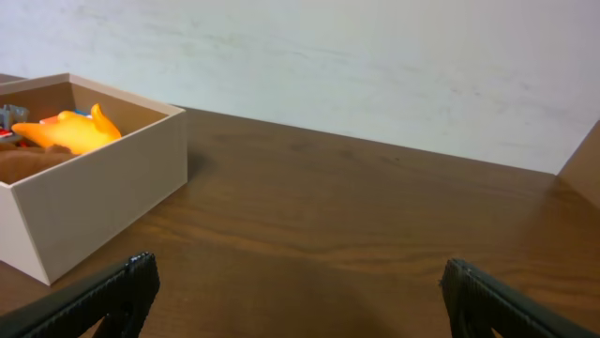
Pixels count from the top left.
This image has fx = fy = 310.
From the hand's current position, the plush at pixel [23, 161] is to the left.
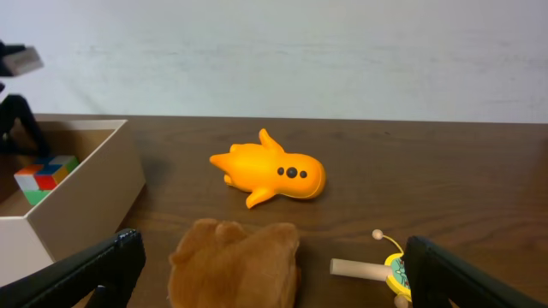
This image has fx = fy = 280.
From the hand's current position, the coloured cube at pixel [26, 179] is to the left.
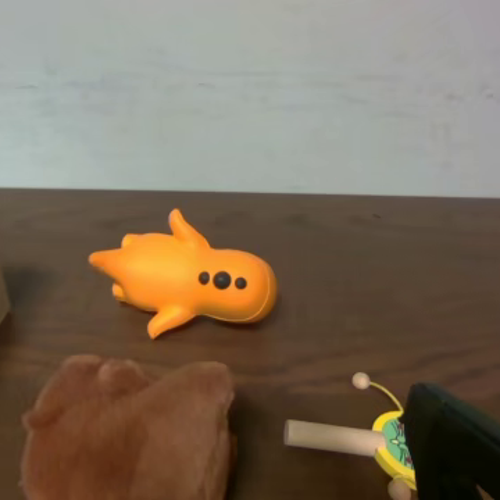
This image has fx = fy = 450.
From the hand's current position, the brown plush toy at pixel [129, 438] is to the left.
